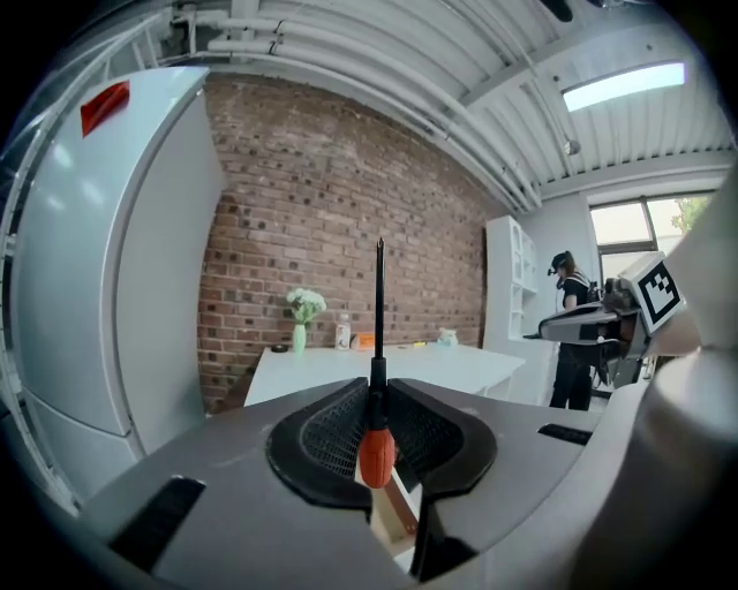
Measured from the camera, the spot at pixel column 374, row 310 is 100.8 cm away.
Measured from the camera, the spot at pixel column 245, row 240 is 68.9 cm away.
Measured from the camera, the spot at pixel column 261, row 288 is 73.1 cm away.
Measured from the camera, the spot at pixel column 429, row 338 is 122.1 cm away.
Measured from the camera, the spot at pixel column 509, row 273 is 131.2 cm away.
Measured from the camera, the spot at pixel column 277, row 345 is 72.3 cm away.
